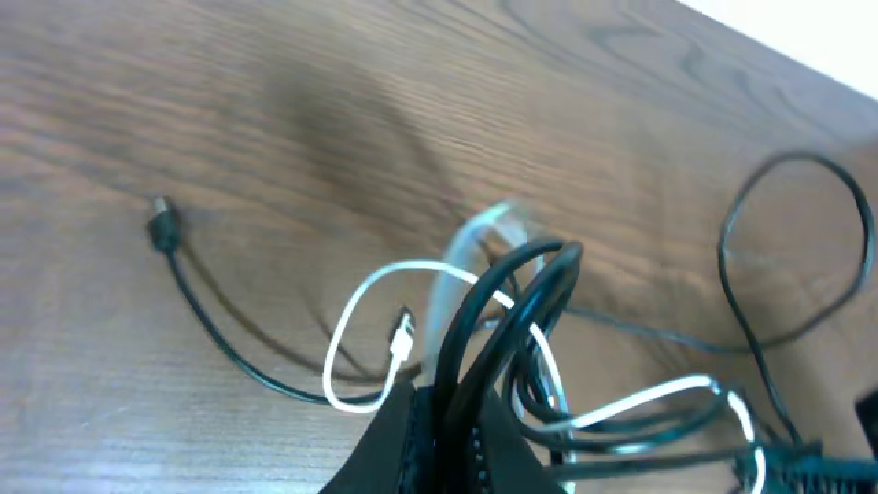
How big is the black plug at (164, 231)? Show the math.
Real size ~ 3.3 cm
Opposite edges: (157, 198), (169, 255)
Size in the image = sqrt((169 - 157)**2 + (255 - 198)**2) = 58 px
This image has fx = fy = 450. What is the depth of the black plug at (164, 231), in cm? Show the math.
Distance from the camera = focal length * real size / size in the image = 450 * 3.3 / 58 = 25.6 cm
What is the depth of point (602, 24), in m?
0.451
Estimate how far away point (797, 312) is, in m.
0.470
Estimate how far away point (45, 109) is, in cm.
24.0
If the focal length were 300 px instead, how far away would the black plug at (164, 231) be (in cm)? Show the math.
Distance from the camera = focal length * real size / size in the image = 300 * 3.3 / 58 = 17.1 cm
